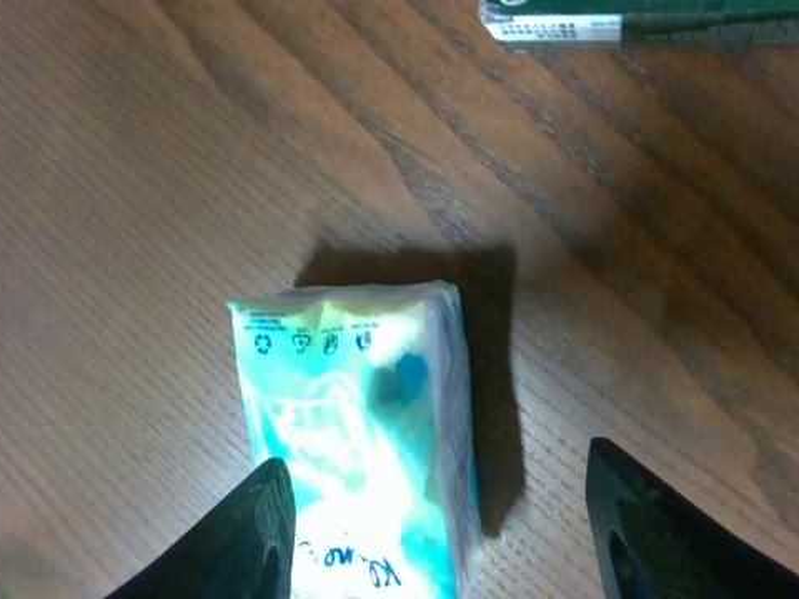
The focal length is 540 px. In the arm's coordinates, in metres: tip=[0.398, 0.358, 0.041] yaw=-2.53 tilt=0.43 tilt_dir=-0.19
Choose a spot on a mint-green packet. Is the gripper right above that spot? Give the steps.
Mint-green packet: pixel (352, 355)
Going straight down, the gripper lands at: (454, 445)
Offset right in the picture ≈ -0.020 m
Offset up in the picture ≈ 0.020 m
Picture right, in the arm's axes = (cos(yaw), sin(yaw)) = (cos(-2.53), sin(-2.53)) = (-0.819, -0.574)
Picture up, in the arm's axes = (-sin(yaw), cos(yaw)) = (0.574, -0.819)
Move = offset right × picture right + offset up × picture up = -0.020 × (-0.819, -0.574) + 0.020 × (0.574, -0.819) = (0.028, -0.005) m
Goal = tip + move = (0.398, 0.358) + (0.028, -0.005) = (0.426, 0.353) m
Length of the move = √(0.028² + (-0.005)²) = 0.028 m
Lined up (within 0.02 m)? 0.028 ≥ 0.02, so no
